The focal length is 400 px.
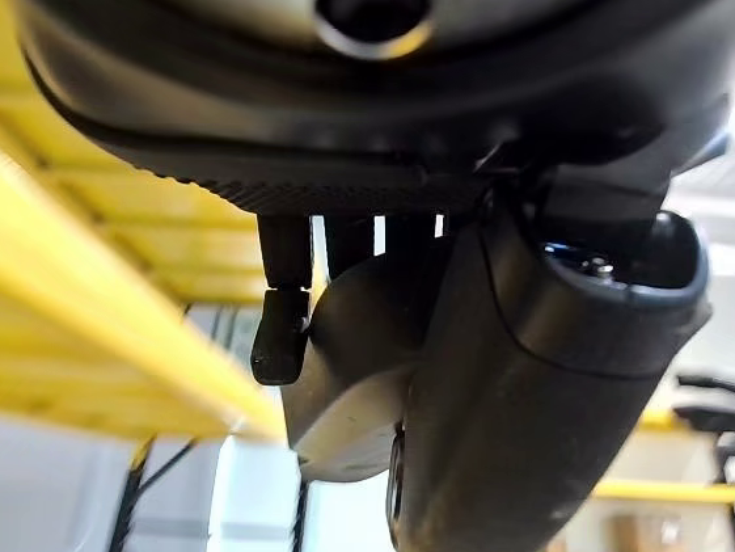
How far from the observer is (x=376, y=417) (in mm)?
106

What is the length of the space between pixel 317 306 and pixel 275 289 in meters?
0.018

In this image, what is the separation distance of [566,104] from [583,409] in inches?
1.77

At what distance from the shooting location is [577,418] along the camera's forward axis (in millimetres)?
61

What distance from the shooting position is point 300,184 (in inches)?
2.78

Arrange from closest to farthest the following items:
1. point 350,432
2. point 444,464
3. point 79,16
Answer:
point 79,16 → point 444,464 → point 350,432

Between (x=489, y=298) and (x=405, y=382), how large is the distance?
43 millimetres

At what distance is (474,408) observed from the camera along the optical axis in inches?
2.66

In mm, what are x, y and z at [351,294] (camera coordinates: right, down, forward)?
(-4, 5, 109)

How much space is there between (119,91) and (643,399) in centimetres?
9.1

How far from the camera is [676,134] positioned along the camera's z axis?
0.178ft

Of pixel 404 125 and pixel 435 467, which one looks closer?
pixel 404 125

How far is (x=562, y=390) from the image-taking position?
5.8 centimetres

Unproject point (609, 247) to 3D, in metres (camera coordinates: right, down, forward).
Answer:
(0.039, -0.005, 0.062)

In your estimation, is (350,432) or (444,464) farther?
(350,432)

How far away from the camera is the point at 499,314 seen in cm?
6.0

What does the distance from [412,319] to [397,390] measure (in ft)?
0.065

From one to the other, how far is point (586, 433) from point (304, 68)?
0.070 m

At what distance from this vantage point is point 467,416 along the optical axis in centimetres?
7.0

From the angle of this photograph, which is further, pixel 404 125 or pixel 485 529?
pixel 485 529

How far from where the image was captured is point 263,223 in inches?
4.91

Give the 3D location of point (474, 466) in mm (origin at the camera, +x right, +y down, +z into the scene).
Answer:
(20, 36, 73)

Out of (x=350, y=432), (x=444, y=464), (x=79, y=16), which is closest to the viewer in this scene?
(x=79, y=16)
